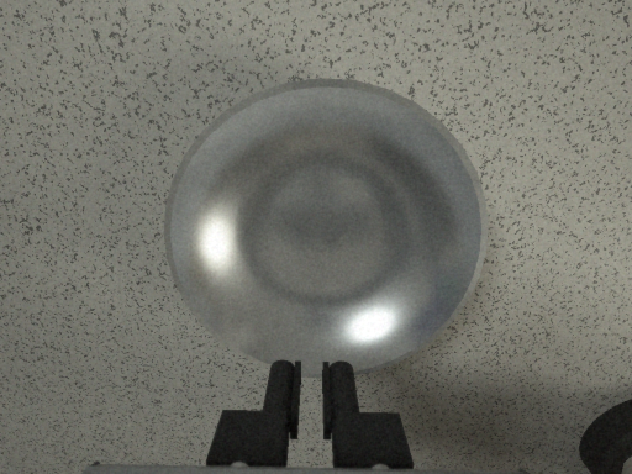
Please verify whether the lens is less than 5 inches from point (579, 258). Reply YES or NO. NO
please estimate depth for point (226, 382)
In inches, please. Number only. 8.7
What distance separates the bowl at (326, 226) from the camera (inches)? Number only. 6.8
